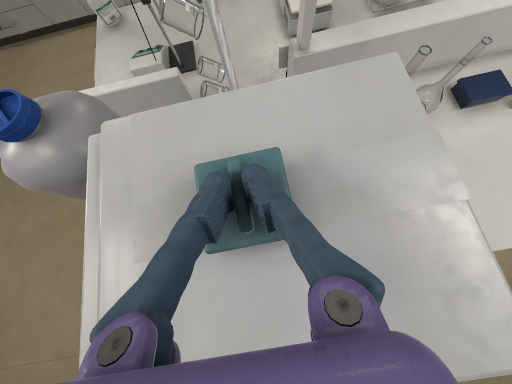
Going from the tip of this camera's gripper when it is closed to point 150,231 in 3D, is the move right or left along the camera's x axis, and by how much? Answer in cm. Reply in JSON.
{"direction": "left", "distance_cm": 9.1}

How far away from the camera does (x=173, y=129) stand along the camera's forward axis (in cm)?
21.6

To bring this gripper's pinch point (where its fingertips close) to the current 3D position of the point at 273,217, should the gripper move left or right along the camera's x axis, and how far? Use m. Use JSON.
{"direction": "right", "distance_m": 0.021}

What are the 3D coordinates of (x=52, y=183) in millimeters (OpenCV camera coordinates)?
(-437, -18, 419)

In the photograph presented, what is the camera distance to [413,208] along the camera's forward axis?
6.74 inches

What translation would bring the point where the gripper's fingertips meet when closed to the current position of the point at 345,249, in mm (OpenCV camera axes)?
(90, 54, 33)

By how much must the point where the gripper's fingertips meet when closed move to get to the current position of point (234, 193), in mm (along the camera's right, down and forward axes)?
(-2, 6, -4)

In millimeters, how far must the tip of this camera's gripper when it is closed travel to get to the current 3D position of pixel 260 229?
36

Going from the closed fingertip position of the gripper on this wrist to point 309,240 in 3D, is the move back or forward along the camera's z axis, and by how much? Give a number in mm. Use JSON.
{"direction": "back", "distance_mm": 61}

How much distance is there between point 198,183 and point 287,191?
0.07m

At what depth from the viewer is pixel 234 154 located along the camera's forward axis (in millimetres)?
201

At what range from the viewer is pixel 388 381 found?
31 millimetres

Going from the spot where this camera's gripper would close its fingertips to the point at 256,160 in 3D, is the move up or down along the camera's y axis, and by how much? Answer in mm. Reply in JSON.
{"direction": "up", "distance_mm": 20}

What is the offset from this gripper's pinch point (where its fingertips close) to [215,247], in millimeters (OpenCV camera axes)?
(-17, 45, 6)

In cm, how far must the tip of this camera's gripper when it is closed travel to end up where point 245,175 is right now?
1.8

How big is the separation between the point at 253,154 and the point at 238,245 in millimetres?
70

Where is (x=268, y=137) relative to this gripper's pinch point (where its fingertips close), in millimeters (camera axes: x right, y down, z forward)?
(25, -52, 67)

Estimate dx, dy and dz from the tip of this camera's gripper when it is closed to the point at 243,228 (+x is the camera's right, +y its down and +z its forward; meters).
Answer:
(0.004, 0.028, -0.010)

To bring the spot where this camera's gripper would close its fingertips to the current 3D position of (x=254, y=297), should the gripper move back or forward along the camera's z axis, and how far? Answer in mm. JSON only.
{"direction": "forward", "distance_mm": 32}
